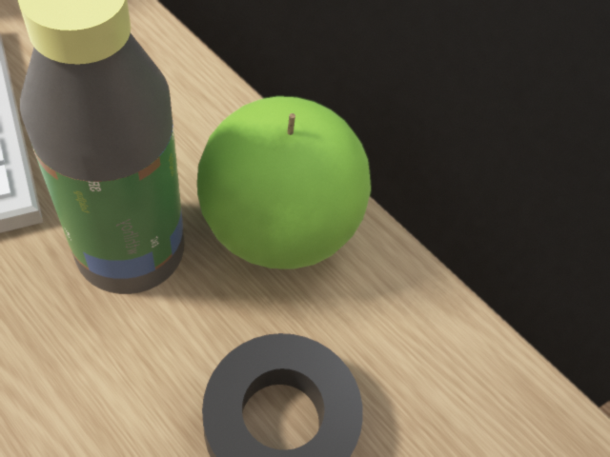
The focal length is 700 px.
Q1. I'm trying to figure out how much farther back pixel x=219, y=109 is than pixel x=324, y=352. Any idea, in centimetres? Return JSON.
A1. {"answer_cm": 8.7}

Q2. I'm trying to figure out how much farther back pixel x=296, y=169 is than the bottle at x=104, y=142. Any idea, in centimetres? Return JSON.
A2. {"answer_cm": 4.8}

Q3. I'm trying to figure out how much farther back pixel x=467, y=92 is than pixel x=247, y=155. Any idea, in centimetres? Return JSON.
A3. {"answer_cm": 49.8}

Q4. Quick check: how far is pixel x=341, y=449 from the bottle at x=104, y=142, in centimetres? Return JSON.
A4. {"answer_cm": 14.2}

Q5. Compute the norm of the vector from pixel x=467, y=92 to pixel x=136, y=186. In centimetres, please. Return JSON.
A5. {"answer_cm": 59.2}

